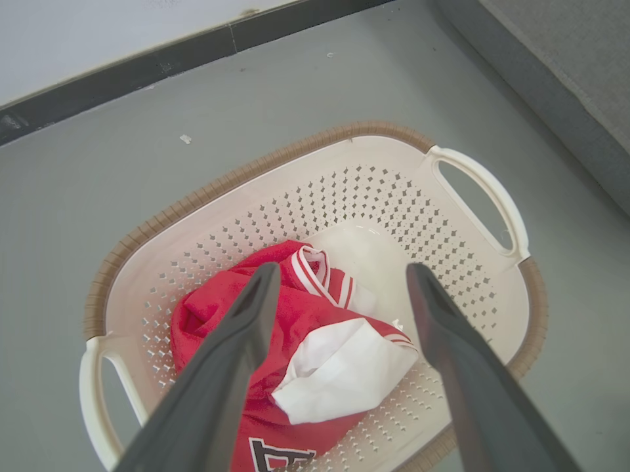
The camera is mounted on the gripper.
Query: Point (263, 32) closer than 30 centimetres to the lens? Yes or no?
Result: no
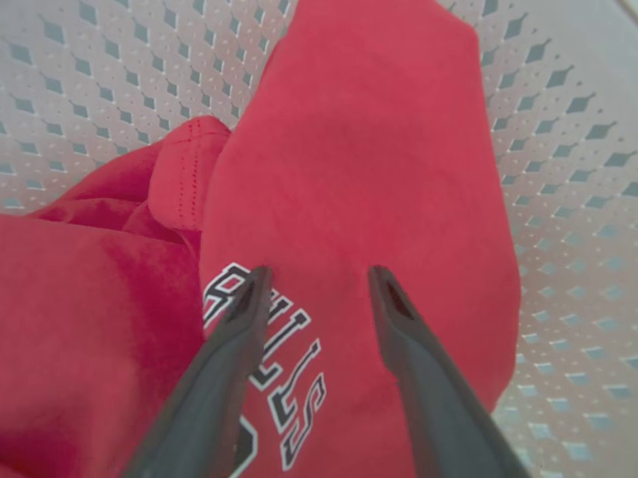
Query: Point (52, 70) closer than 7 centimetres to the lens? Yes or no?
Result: no
